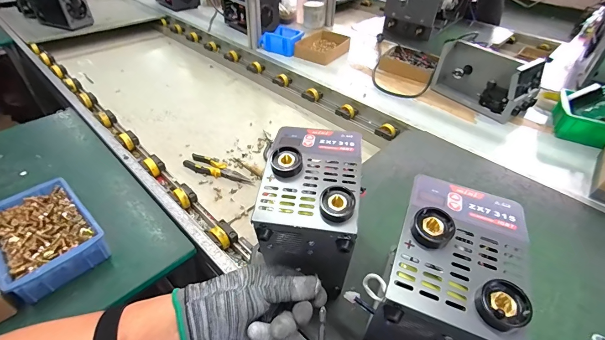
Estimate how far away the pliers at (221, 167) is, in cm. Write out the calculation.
Edges: (183, 164), (252, 182)
Physical size parallel to the image plane ≈ 18.5 cm
Size in pixels = √((252 − 183)² + (182 − 164)²) = 71 px
Focal length ≈ 310 px
Depth = focal length × physical size / size in pixels = 310 × 18.5 / 71 = 80.8 cm
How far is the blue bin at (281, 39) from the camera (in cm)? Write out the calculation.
Edges: (258, 44), (304, 33)
Physical size parallel to the image plane ≈ 18.3 cm
Size in pixels = √((304 − 258)² + (44 − 33)²) = 47 px
Depth = focal length × physical size / size in pixels = 310 × 18.3 / 47 = 120.7 cm
